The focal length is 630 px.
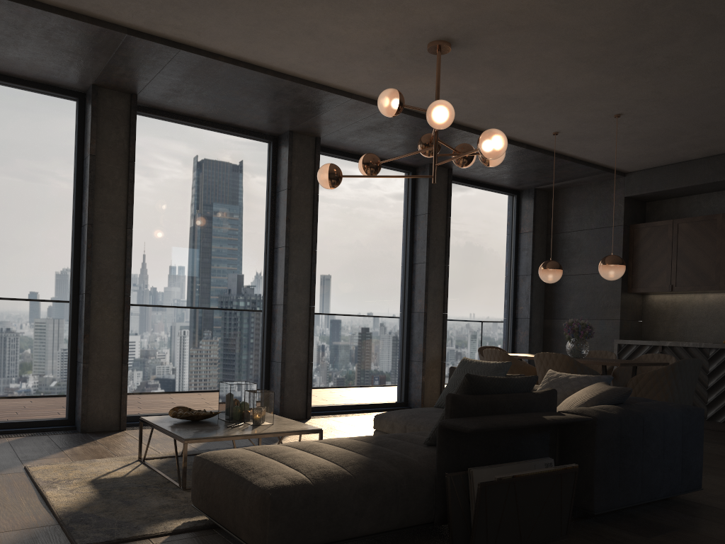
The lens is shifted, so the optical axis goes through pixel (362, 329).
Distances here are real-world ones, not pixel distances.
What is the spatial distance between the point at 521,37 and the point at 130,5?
8.69 feet

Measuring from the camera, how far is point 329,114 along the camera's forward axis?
19.5ft

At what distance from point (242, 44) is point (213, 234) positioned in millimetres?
2147

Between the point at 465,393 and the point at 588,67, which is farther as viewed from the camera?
the point at 588,67

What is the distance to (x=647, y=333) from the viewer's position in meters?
8.10

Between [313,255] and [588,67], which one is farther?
[313,255]

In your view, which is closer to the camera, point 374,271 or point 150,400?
point 150,400

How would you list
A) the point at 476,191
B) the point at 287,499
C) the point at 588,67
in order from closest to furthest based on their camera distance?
the point at 287,499 < the point at 588,67 < the point at 476,191

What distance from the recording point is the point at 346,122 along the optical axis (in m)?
6.15

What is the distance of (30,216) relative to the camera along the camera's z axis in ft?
17.7

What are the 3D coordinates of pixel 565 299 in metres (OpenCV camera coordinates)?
(2.78, -0.40, 8.58)

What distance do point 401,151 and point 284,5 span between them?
3.19 metres

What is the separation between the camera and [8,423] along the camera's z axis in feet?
17.4

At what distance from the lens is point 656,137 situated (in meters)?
6.45

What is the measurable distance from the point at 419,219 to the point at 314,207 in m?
1.58

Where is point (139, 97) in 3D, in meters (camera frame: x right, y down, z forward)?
(-2.02, -2.10, 5.66)

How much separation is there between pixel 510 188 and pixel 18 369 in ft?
21.2

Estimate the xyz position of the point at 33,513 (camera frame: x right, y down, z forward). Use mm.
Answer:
(-1653, 927, 3143)

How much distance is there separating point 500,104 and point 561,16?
1602 millimetres

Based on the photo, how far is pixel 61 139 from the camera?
18.1 feet

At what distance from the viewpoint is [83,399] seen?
5395 mm

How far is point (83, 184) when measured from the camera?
5.55 m

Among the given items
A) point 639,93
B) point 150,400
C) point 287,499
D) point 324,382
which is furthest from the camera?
point 324,382
